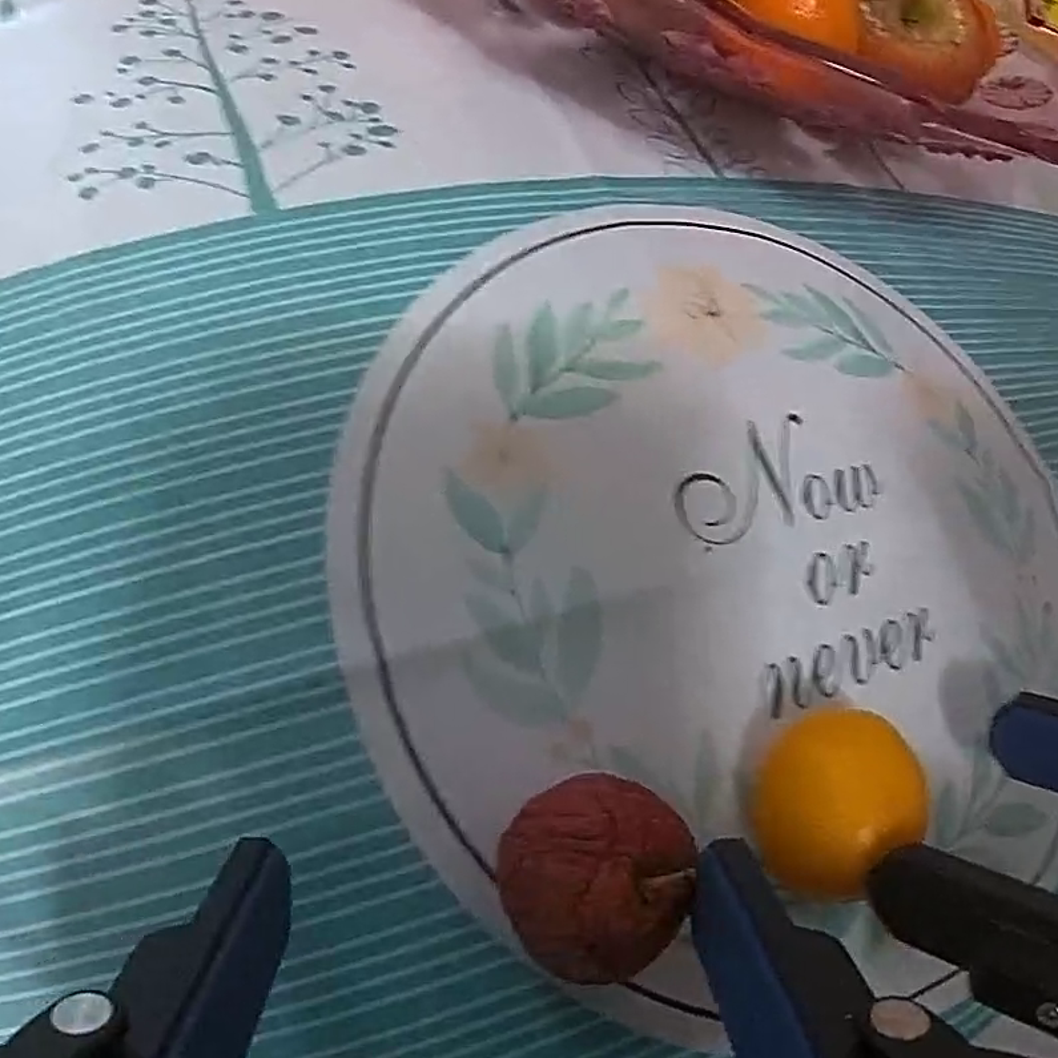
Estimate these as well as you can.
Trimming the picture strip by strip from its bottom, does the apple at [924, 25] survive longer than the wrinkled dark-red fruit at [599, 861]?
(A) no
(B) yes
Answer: B
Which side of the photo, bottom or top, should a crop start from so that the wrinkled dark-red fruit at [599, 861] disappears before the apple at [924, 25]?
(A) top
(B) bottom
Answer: B
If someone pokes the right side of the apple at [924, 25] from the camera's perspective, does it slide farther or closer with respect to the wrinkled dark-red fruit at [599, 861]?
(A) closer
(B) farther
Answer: A
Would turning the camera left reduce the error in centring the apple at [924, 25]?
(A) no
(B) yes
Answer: A
